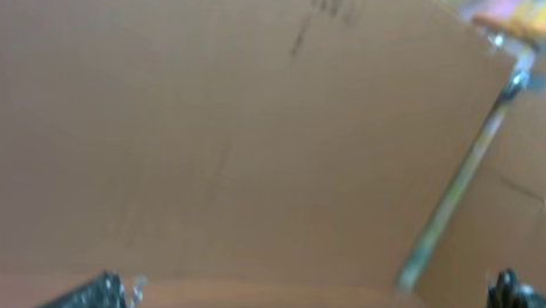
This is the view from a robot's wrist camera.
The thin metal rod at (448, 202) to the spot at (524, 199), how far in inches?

That's roughly 8.2 in.

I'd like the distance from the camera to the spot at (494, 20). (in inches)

The depth is 45.6 in.

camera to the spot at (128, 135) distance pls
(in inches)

About 26.1 in.

